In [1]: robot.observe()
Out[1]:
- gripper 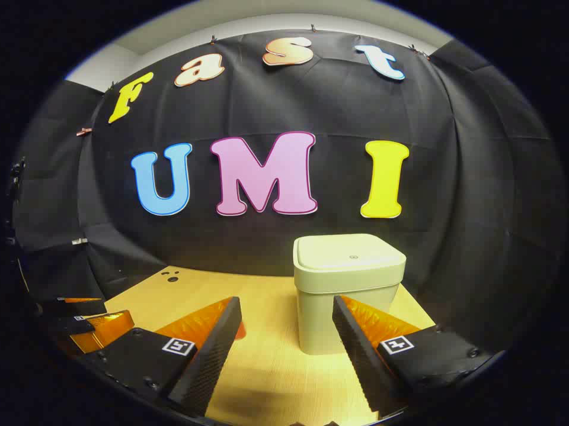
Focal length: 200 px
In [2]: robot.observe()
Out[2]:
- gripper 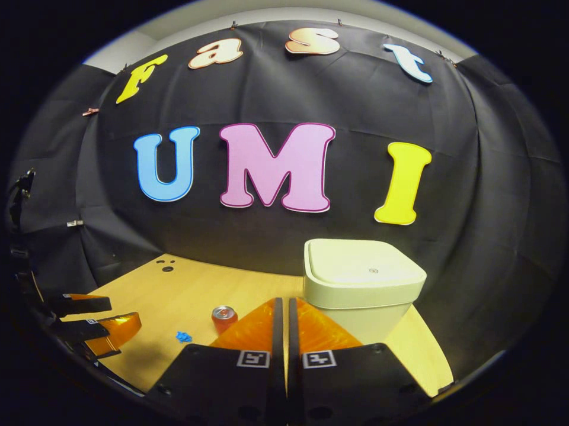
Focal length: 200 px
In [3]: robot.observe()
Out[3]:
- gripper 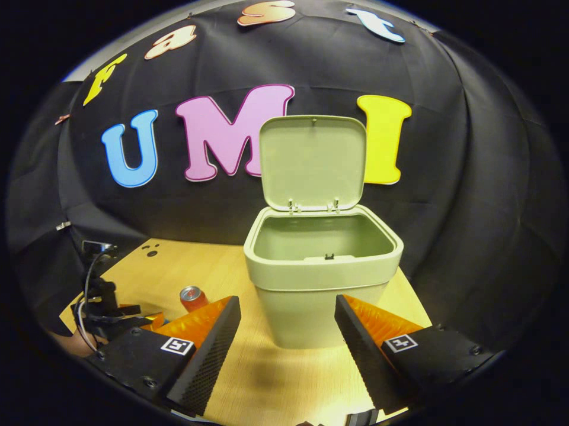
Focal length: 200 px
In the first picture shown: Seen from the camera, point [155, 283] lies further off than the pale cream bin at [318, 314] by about 389 millimeters.
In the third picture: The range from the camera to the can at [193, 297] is 319 millimeters.
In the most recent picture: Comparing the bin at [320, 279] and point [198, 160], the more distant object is point [198, 160].
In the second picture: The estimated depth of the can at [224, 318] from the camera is 332 millimeters.
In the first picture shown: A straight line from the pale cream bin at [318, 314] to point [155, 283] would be 787 millimeters long.
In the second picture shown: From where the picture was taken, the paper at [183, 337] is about 335 millimeters away.
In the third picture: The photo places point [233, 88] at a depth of 401 millimeters.
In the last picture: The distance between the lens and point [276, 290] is 191 millimeters.
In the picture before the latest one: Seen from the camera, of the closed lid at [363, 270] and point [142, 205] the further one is point [142, 205].
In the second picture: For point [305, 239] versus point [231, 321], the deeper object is point [305, 239].
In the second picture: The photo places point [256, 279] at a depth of 699 millimeters.
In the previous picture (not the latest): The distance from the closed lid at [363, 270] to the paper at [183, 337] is 469 millimeters.
